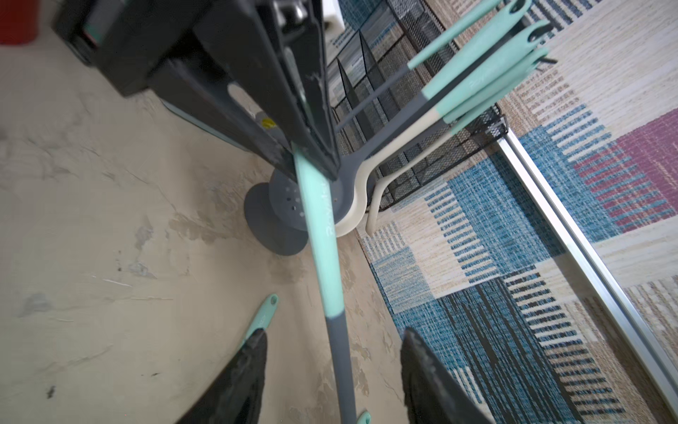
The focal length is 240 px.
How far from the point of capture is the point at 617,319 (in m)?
0.372

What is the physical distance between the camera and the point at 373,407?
16.01 inches

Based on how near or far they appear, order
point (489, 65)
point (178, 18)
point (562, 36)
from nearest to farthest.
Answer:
point (178, 18)
point (489, 65)
point (562, 36)

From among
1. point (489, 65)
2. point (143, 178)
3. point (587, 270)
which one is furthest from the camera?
point (587, 270)

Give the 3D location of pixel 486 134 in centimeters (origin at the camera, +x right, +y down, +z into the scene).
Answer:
(30.0, -14.0, 47.1)

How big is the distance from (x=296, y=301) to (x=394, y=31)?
62.7 cm

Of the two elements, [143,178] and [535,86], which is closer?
[143,178]

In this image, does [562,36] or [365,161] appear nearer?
[365,161]

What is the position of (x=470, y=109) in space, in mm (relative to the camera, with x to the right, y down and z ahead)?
(173, -119, 303)

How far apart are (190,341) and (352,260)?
1.207 feet

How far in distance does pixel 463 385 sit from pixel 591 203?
0.422 m

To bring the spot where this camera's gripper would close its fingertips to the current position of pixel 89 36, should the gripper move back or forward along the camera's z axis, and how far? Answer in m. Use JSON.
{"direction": "back", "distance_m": 0.017}

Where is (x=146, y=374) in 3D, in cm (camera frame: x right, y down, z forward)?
(-17.5, 14.2, 22.0)

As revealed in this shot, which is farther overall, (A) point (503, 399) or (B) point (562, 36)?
(A) point (503, 399)

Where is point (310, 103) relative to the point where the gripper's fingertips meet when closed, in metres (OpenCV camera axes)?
(-0.013, -0.100, 0.023)

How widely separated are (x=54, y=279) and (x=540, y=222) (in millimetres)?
683

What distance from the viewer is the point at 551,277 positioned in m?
0.447

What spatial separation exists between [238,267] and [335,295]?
25.5 centimetres

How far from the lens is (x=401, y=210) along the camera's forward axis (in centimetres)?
60.8

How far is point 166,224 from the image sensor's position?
292 millimetres

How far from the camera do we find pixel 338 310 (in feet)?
0.419

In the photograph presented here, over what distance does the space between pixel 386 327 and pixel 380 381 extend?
0.112 m

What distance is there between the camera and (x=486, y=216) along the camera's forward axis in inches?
19.94

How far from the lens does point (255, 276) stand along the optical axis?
1.152ft

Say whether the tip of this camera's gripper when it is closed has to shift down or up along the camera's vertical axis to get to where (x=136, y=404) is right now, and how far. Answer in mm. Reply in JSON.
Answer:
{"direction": "down", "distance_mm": 107}

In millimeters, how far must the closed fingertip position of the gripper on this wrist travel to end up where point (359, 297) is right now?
443

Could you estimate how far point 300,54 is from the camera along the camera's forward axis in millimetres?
113
